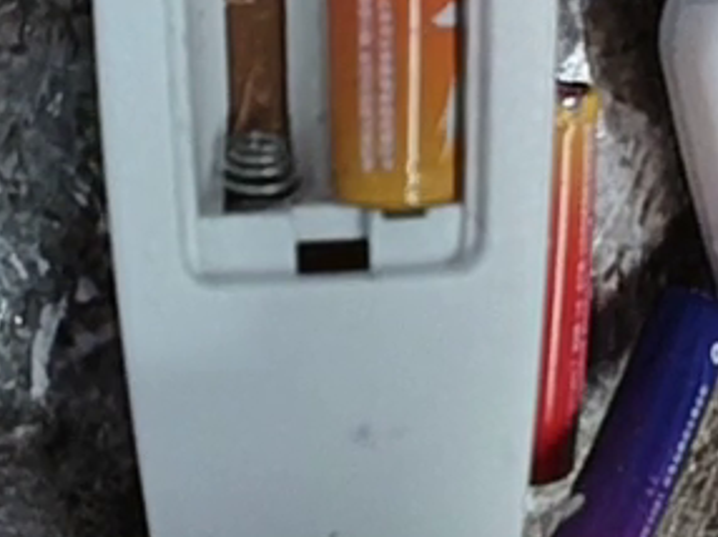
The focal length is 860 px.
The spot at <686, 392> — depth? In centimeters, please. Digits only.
8.6
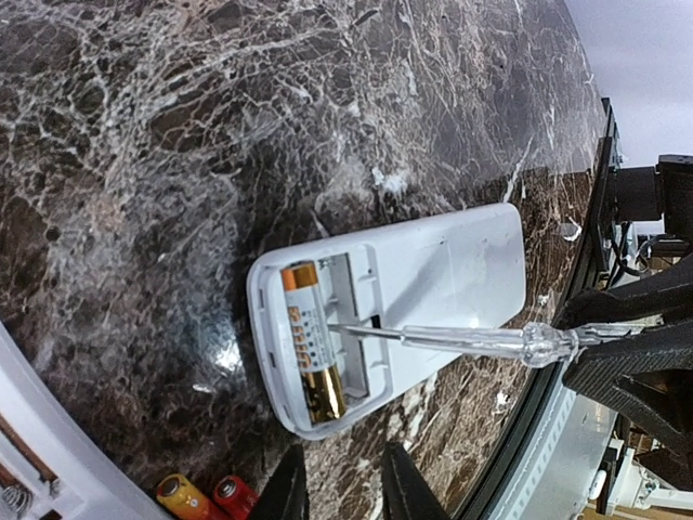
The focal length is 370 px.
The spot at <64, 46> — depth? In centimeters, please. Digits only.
6.4
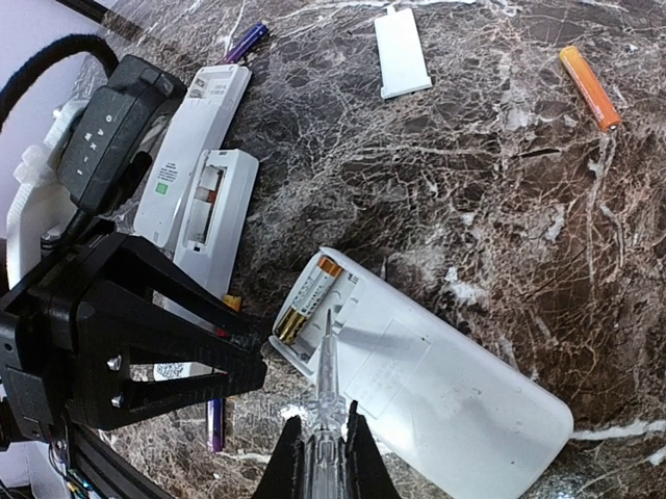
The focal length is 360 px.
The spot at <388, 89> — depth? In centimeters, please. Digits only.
16.7
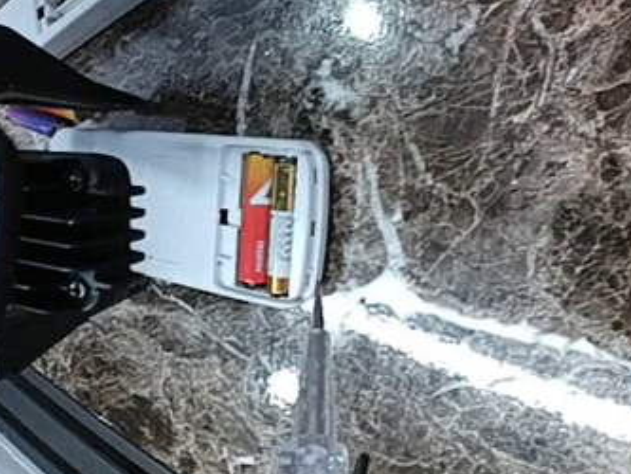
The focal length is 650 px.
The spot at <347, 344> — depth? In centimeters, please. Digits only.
21.4
